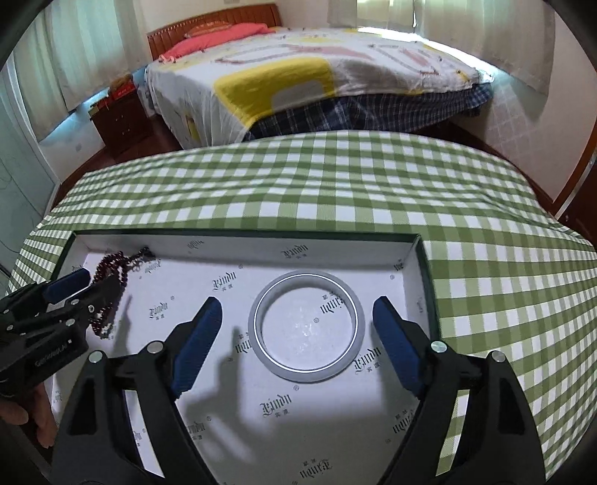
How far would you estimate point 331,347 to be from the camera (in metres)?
0.124

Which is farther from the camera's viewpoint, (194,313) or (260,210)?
(260,210)

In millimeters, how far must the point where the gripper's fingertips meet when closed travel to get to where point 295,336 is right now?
21

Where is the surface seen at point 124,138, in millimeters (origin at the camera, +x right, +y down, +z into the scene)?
(-1462, -865, 1384)

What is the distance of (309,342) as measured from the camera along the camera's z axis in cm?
12.7

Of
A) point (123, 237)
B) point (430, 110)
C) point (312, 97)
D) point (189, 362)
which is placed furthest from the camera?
point (430, 110)

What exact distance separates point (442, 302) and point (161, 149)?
1754mm

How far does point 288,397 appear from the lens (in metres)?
0.109

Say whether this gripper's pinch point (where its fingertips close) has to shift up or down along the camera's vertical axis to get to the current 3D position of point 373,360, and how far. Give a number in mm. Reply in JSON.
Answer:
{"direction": "down", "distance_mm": 34}

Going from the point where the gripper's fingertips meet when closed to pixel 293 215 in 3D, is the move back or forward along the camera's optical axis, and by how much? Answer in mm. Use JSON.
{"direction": "forward", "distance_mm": 40}

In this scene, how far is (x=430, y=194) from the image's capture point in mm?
203

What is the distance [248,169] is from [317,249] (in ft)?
0.515

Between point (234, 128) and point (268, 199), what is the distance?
189 millimetres

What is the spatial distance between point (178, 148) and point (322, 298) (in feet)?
5.008

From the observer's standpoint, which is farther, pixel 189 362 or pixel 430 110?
pixel 430 110

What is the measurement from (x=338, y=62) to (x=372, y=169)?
0.271 meters

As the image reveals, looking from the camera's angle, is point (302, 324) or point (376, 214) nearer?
point (302, 324)

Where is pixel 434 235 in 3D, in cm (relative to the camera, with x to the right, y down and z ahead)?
(10.4, -0.4, 15.4)

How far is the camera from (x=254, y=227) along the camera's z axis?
16.9 centimetres

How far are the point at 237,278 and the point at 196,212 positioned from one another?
0.078 m

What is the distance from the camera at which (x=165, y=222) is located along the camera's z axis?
19.3cm

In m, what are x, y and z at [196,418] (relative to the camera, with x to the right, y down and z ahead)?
(-0.063, 0.110, 0.100)

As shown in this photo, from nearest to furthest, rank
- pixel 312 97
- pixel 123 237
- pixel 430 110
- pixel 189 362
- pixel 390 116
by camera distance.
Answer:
pixel 189 362
pixel 123 237
pixel 312 97
pixel 390 116
pixel 430 110

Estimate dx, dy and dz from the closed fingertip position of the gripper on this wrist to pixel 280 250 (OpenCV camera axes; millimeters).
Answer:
(-13, -30, 18)

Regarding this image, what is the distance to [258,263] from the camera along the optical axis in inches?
6.22

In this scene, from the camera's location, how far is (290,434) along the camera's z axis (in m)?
0.095

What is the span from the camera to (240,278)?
155mm
